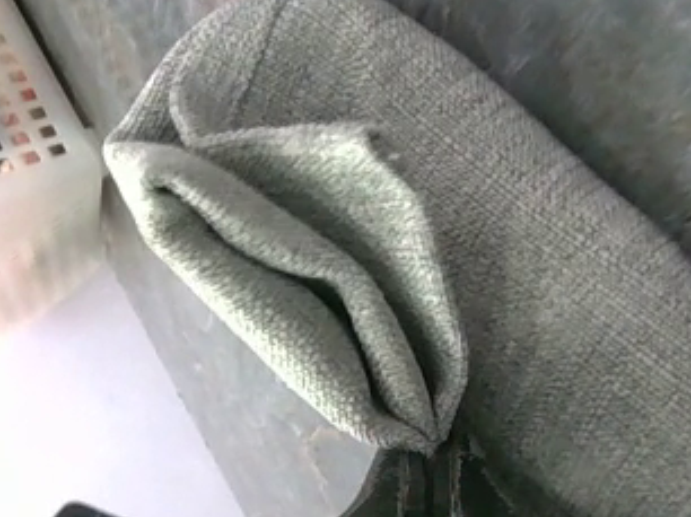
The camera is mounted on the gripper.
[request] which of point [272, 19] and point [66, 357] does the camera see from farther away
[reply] Looks like point [66, 357].
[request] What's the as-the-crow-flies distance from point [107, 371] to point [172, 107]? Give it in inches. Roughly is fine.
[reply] roughly 23 inches
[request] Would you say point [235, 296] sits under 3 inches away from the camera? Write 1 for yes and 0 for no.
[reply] 0
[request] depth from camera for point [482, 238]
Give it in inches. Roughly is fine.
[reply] Around 5 inches.
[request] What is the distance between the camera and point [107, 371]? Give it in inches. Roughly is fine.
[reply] I'd estimate 27 inches.
